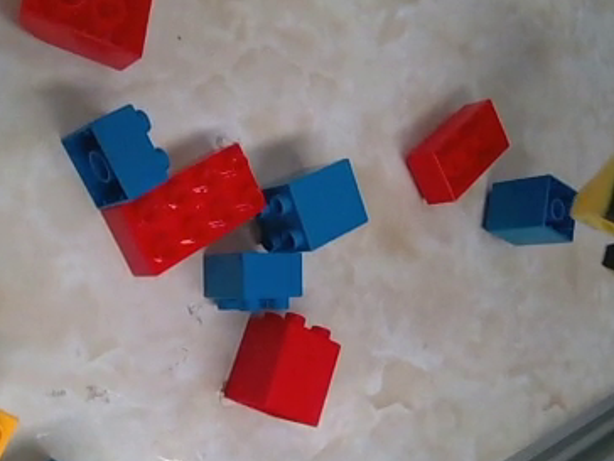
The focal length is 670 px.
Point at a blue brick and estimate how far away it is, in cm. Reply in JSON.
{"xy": [117, 159], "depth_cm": 24.2}
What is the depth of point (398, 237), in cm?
36.7
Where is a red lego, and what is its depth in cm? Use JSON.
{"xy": [83, 5], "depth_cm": 24.6}
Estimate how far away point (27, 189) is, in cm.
25.4
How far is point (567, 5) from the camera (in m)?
0.475
